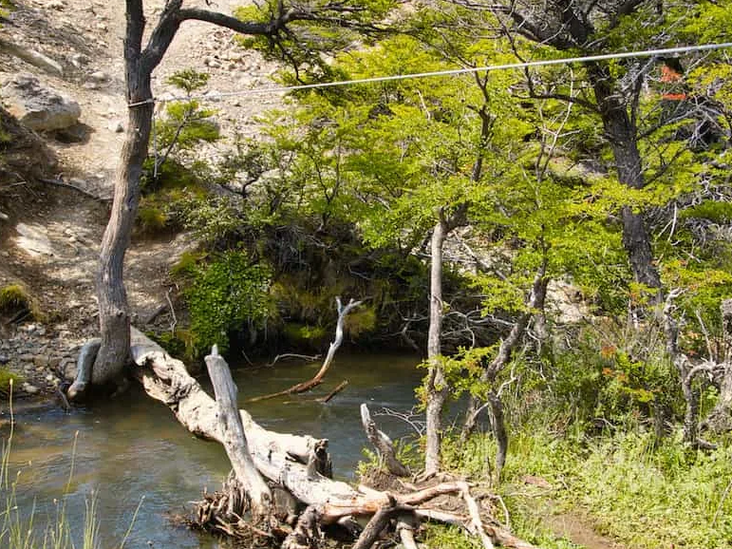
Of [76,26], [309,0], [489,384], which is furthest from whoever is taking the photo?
[76,26]

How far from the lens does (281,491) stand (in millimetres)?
5589

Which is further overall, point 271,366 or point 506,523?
point 271,366

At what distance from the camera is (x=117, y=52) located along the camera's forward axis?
18.1 metres

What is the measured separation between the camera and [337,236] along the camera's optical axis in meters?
11.8

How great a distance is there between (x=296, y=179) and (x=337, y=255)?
1.34 metres

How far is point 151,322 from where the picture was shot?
401 inches

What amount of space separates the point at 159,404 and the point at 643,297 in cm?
572

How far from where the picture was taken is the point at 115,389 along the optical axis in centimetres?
910

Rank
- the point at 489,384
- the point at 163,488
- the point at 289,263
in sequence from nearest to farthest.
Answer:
the point at 489,384, the point at 163,488, the point at 289,263

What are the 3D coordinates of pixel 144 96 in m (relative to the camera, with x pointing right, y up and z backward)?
(-2.65, 2.14, -8.95)

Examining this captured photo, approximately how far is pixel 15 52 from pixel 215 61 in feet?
15.0

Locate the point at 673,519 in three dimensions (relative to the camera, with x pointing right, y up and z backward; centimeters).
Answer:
(210, -167, -492)

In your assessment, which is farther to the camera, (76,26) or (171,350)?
(76,26)

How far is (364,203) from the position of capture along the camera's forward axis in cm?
1098

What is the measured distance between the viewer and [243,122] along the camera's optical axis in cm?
1513

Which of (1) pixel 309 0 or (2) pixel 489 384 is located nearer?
(2) pixel 489 384

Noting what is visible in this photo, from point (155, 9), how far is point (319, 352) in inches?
472

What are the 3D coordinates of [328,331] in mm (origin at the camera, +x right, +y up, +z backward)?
(-566, -868, -11113)

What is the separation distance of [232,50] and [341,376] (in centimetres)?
1152

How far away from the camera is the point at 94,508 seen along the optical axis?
5.42 metres

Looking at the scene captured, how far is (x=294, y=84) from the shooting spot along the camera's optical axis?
32.9 ft

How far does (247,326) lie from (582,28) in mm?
6052
